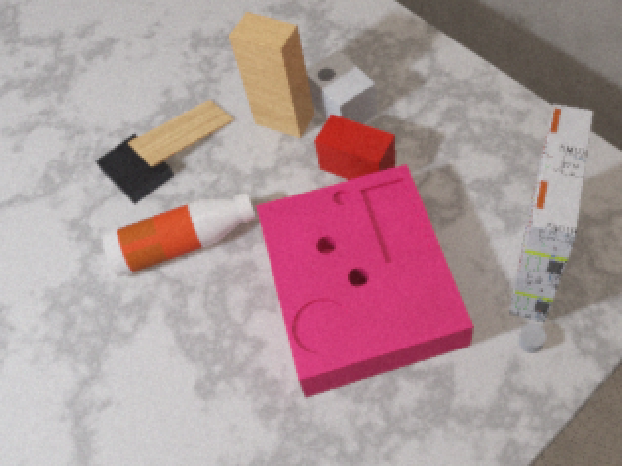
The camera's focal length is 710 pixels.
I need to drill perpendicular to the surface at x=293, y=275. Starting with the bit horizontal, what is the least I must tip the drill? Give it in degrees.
approximately 90 degrees
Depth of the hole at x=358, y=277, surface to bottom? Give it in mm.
approximately 35 mm
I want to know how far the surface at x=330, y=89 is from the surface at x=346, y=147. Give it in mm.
approximately 82 mm
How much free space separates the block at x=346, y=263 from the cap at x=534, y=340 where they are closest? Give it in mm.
approximately 46 mm
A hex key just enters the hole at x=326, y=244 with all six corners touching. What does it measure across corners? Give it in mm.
approximately 19 mm
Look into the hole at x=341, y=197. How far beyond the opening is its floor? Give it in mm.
approximately 6 mm
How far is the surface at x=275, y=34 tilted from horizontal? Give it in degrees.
approximately 1 degree
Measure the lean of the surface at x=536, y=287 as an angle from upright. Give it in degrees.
approximately 0 degrees
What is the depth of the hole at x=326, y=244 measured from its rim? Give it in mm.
approximately 25 mm
